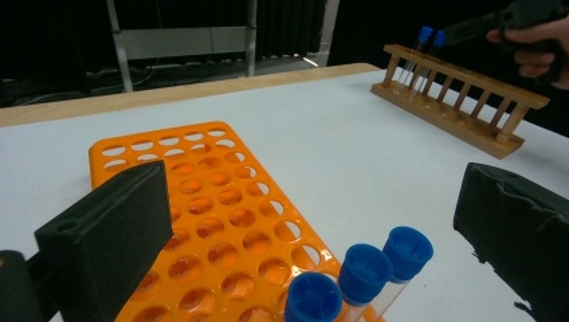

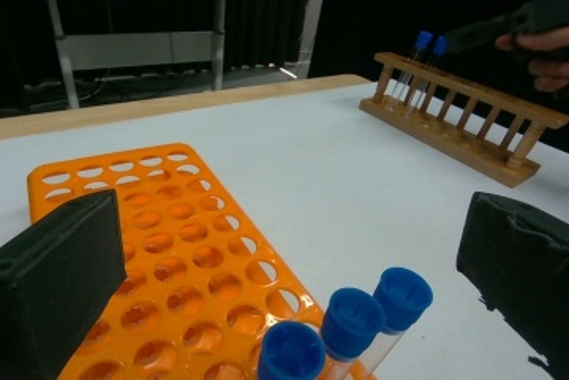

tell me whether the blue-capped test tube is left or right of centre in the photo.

Right.

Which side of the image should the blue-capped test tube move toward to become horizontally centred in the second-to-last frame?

Left.

